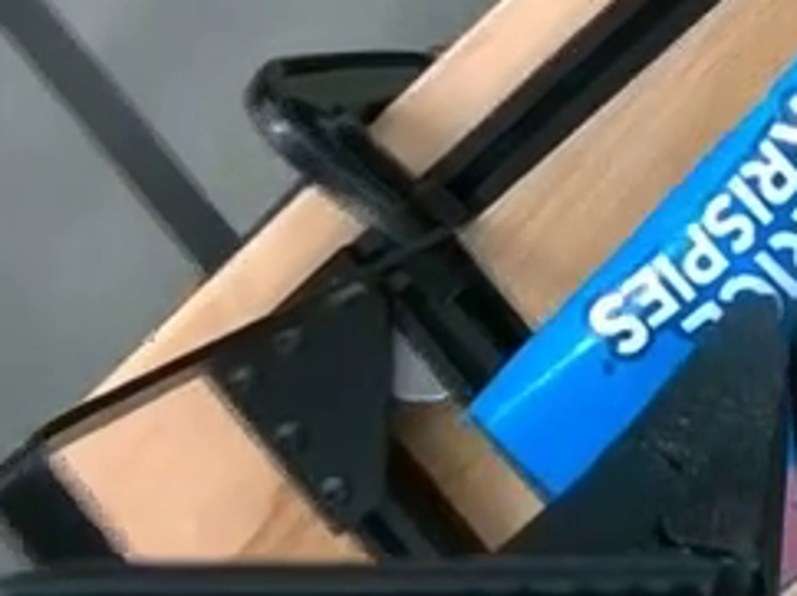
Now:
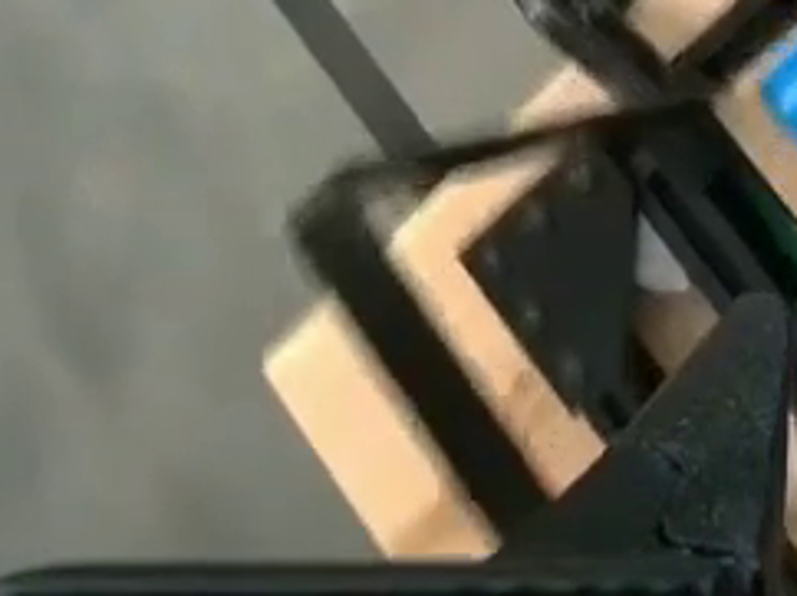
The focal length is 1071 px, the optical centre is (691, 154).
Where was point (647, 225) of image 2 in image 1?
[402, 340]
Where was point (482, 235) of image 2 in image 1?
[233, 349]
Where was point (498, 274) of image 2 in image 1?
[251, 389]
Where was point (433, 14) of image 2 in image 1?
[189, 49]
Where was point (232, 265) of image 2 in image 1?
out of view
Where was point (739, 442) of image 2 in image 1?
on the gripper
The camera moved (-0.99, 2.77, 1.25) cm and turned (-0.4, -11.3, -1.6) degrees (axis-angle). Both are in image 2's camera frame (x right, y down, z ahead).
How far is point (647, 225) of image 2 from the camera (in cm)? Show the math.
Match in image 1: (402, 340)
Lens distortion: small
Corrected for the turn = (402, 340) rotated by (0.4, 11.3, 1.6) degrees = (615, 321)
Parallax in y = 321 - 225 = 96 px
Pixels from centre = 321 - 154 = 167 px
Depth = (focal length · move down - pixels from centre · move ahead) / parallax = (1071 · 2.77 - 167 · 1.25) / 96 = (2966.67 - 208.75) / 96 = 2757.92 / 96 = 28.7 cm
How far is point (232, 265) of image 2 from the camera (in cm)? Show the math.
Match in image 1: out of view, so can't triangulate
Depth by eye ≈ 153.7 cm
